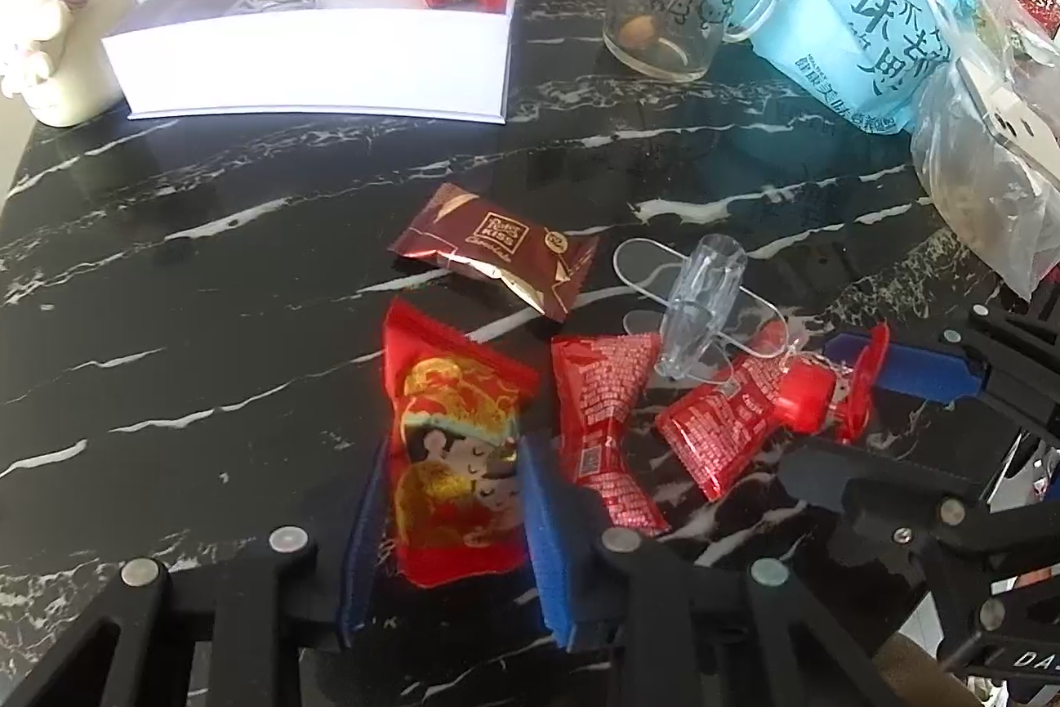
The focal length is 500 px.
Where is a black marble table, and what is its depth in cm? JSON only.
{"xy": [187, 315], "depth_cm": 17.5}
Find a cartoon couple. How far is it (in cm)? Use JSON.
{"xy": [457, 444], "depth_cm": 12.1}
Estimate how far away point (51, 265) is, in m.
0.187
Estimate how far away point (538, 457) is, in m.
0.104
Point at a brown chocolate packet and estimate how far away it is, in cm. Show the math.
Pixel: (496, 248)
Endpoints: (419, 214), (583, 283)
Size in pixels = √((583 − 419)² + (283 − 214)²) = 178 px
True size ≈ 6.8 cm
Depth = focal length × true size / size in pixels = 500 × 6.8 / 178 = 19.1 cm
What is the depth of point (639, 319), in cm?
17.8
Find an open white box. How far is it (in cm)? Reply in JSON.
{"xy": [326, 26], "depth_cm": 19.5}
